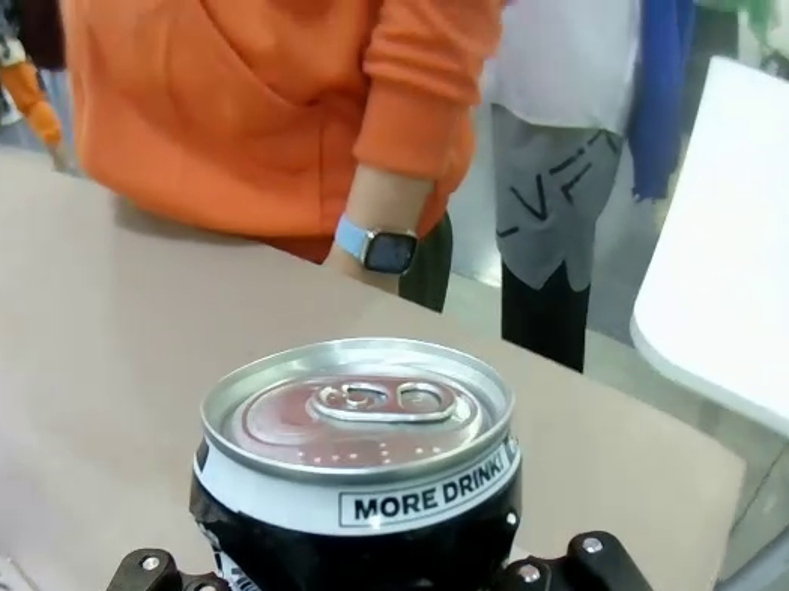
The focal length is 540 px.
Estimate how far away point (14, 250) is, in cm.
47.8
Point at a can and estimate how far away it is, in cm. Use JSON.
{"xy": [356, 459], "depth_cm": 10.0}
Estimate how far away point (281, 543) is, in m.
0.10
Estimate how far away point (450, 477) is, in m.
0.10
